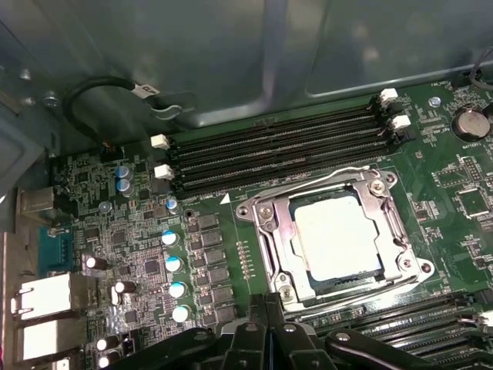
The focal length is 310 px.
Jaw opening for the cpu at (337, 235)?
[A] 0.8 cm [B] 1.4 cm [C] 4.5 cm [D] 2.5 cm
[C]
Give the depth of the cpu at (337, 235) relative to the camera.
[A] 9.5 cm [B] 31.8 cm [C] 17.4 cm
[C]
